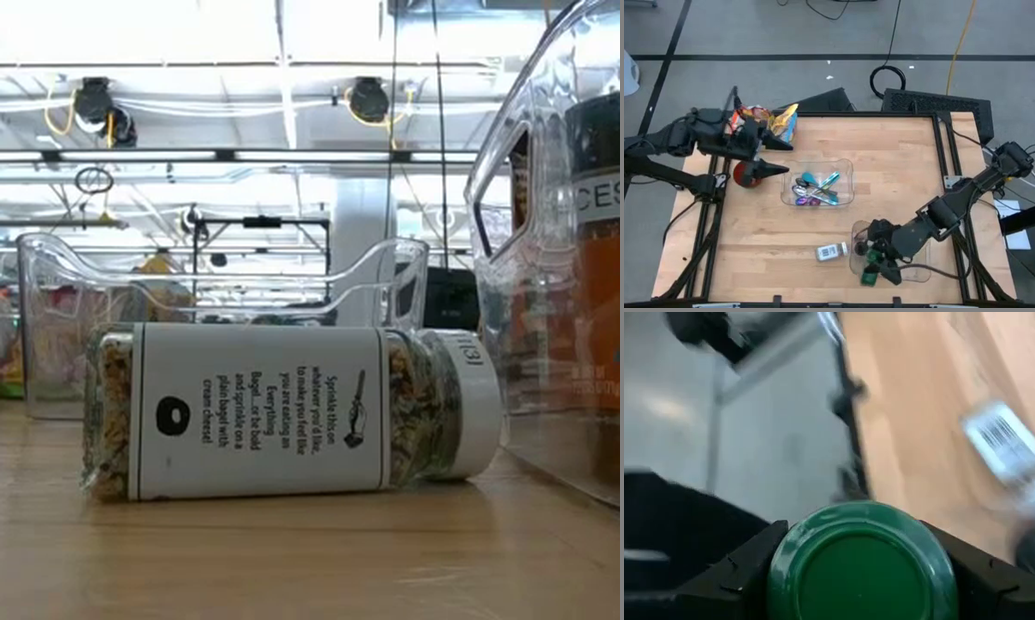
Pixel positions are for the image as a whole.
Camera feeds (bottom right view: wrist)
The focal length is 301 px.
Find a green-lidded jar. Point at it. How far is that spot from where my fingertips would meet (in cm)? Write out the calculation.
Where the fingertips would meet: at (847, 532), depth ≈ 10.9 cm
Green-lidded jar: at (862, 574), depth ≈ 7.1 cm
Forward = object depth - fingertip depth = 7.1 - 10.9 = -3.8 cm
Right of the fingertips ≈ 0.0 cm
Down from the fingertips ≈ 0.4 cm
Distance = sqrt(forward^2 + right^2 + down^2) = sqrt((-3.8)^2 + 0.0^2 + 0.4^2) = 3.8 cm
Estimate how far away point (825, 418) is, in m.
1.598
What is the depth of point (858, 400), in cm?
44.3
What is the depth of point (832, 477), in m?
1.463
